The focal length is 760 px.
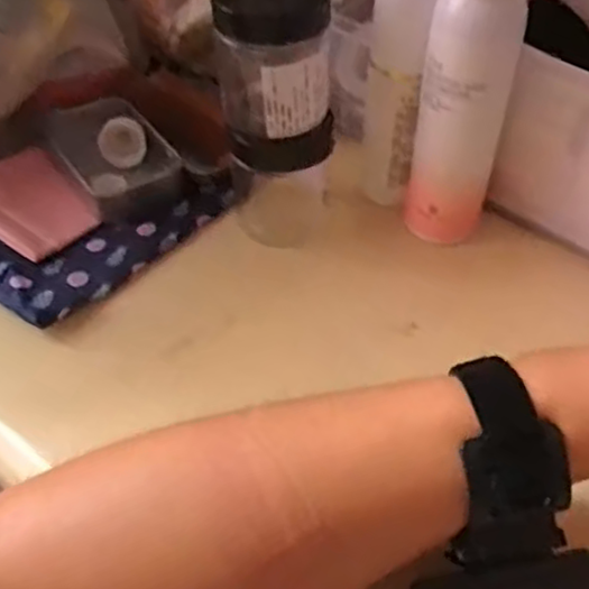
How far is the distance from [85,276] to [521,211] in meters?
0.259

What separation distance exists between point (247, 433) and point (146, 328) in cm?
14.9

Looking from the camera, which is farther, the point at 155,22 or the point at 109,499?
the point at 155,22

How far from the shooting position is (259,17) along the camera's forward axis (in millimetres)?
390

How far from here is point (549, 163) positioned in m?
0.435

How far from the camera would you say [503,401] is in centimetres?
26.3

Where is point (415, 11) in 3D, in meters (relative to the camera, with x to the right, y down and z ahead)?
(0.063, -0.143, 0.403)

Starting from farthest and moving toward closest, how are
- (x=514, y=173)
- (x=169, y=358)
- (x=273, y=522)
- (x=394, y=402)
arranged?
(x=514, y=173)
(x=169, y=358)
(x=394, y=402)
(x=273, y=522)

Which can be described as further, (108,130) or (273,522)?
(108,130)

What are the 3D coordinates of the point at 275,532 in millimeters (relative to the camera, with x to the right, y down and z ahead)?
(-6, 80, 249)

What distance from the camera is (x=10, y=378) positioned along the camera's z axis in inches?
15.69

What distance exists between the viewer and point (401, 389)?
11.10 inches

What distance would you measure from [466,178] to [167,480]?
9.76 inches

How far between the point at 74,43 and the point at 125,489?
1.072ft

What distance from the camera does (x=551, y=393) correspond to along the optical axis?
0.258 metres

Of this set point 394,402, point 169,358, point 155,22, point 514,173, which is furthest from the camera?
point 155,22

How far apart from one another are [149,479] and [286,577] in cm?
5.8

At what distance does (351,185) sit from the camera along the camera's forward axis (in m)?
0.480

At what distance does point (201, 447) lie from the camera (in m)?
0.269

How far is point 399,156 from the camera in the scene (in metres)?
0.451

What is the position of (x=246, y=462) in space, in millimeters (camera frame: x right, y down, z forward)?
(-17, 59, 262)

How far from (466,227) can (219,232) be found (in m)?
0.146
